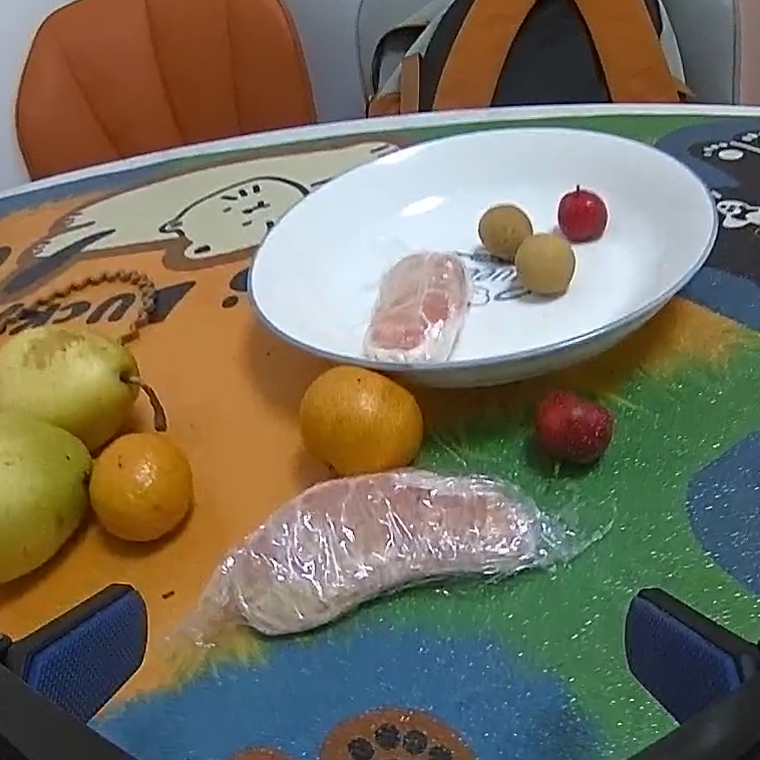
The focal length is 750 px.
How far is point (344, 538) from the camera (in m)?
0.228
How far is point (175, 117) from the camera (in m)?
1.130
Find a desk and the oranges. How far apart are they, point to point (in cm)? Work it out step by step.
Desk: pixel (711, 511), depth ≈ 22.6 cm
Oranges: pixel (361, 419), depth ≈ 24.8 cm
Gap across the image ≈ 11.8 cm
Depth gap = 24.8 - 22.6 = 2.2 cm
Distance = √(gap across the image² + depth gap²) = √(11.8² + 2.2²) = 12.0 cm
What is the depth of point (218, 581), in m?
0.229
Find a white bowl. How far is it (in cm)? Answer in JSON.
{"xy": [651, 221], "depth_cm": 32.4}
